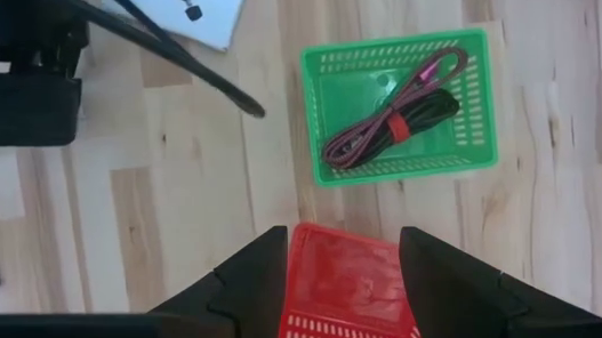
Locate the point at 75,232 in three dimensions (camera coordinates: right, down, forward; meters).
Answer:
(-0.220, 0.062, 0.364)

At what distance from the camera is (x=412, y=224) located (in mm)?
362

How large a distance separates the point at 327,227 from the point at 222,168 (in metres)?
0.117

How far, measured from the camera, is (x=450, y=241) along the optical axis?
36.3cm

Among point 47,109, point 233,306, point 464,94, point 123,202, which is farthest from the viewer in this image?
point 123,202

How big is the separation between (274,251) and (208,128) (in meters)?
0.290

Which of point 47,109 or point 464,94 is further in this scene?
point 464,94

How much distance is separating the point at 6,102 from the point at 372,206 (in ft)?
0.962

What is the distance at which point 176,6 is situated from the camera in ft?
1.109

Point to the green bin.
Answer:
[320, 117]

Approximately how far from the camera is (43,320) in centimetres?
3.6

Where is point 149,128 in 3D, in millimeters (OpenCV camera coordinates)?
(-145, -39, 358)

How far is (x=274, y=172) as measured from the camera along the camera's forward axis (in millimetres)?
360

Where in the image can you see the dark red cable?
(393, 122)

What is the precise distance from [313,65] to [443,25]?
13.8 cm

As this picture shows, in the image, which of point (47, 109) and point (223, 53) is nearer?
point (47, 109)

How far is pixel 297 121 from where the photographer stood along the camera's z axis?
0.357 m

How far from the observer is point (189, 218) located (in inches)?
14.28

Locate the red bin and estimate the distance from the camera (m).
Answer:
[350, 282], 0.365 m

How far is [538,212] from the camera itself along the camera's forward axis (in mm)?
361
